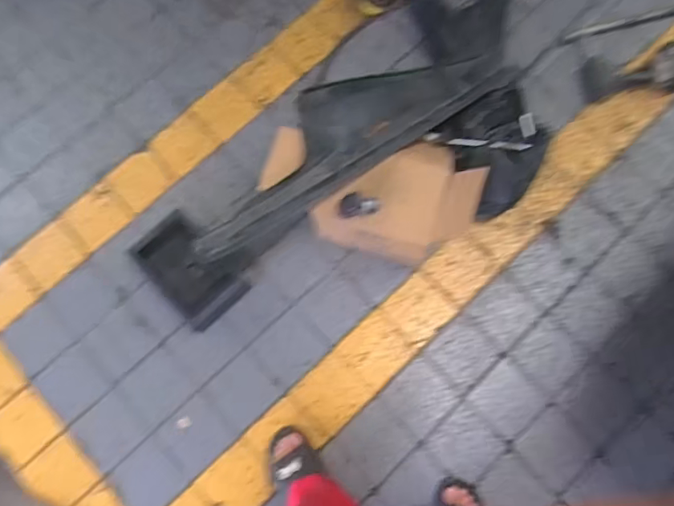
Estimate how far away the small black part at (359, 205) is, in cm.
118.0
